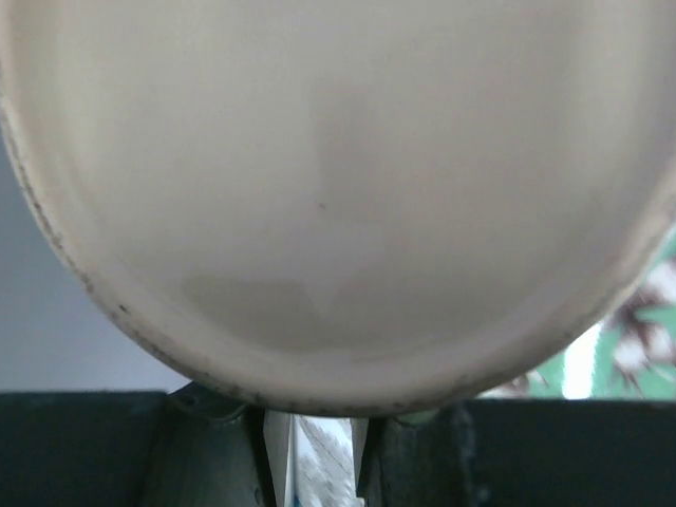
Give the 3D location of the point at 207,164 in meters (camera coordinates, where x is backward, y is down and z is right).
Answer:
(-0.076, -0.015, -0.022)

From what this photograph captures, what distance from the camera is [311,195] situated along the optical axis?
0.247ft

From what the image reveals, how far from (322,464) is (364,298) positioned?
0.604 ft

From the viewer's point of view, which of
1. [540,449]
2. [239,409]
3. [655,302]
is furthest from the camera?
[655,302]

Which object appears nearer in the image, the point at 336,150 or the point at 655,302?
the point at 336,150

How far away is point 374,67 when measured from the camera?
0.077 meters

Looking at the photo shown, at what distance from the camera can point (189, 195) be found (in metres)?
0.077

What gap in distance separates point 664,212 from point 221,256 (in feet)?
0.217

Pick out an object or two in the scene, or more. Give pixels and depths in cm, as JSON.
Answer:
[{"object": "cream speckled-rim mug", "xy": [353, 190], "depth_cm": 7.4}]

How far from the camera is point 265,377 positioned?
6.7cm

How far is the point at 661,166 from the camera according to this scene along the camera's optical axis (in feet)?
0.210

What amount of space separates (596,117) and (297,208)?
0.158ft

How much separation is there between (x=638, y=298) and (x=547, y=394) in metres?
0.053

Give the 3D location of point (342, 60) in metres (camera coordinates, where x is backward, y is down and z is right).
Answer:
(-0.076, -0.032, 0.001)

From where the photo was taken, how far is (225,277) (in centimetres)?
7.5

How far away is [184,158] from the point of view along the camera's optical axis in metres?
0.076

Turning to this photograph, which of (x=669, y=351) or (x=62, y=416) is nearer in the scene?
(x=62, y=416)

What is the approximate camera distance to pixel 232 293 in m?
0.075
